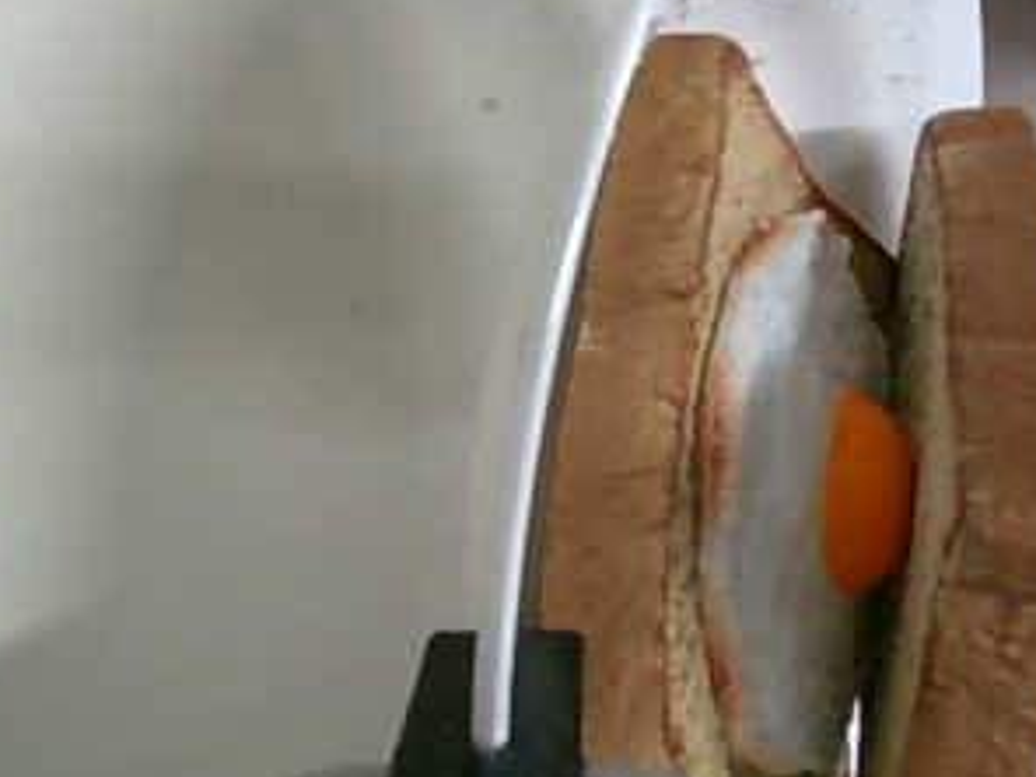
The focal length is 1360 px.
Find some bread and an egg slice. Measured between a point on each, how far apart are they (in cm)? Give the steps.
Bread: pixel (1013, 551), depth ≈ 16.1 cm
Egg slice: pixel (796, 337), depth ≈ 19.3 cm
Gap across the image ≈ 3.1 cm
Depth gap = 19.3 - 16.1 = 3.2 cm
Straight-line distance = √(gap across the image² + depth gap²) = √(3.1² + 3.2²) = 4.5 cm
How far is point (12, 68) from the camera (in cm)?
19.1
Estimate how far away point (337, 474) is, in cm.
25.8
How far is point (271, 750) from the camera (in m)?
0.243
